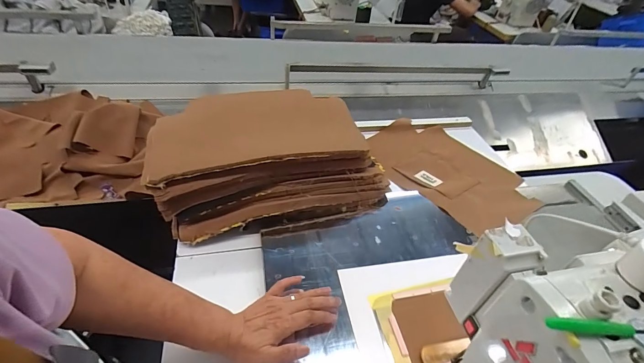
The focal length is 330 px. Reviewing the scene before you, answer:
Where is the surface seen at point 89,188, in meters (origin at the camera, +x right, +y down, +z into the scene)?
(-0.579, 0.018, 0.822)

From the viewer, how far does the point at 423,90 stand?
1235 millimetres

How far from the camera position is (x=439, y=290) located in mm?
551

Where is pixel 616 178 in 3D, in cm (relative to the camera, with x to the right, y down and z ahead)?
(92.4, -1.1, 103.6)

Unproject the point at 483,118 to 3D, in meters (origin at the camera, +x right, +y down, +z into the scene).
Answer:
(0.577, -0.227, 1.182)

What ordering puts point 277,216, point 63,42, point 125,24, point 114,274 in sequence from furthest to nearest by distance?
point 125,24 > point 63,42 > point 277,216 > point 114,274

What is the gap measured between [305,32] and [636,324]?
1.458m

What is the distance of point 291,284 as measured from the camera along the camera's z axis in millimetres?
515

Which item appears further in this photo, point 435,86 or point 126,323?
point 435,86

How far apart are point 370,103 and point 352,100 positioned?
0.065 meters

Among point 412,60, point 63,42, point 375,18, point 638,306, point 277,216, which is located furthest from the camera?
point 375,18

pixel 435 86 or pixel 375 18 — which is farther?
pixel 375 18

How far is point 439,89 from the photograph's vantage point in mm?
1239

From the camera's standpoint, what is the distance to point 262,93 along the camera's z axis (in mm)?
777

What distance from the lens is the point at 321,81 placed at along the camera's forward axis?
1144 millimetres

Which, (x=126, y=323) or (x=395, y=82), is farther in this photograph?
(x=395, y=82)

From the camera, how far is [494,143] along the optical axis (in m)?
1.226

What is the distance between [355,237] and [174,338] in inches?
13.15

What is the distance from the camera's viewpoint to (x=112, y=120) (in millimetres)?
893

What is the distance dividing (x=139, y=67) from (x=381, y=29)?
1096 millimetres

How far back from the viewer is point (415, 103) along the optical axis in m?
1.216

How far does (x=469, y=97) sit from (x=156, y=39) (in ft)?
3.891

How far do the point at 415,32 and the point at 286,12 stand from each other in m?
1.243
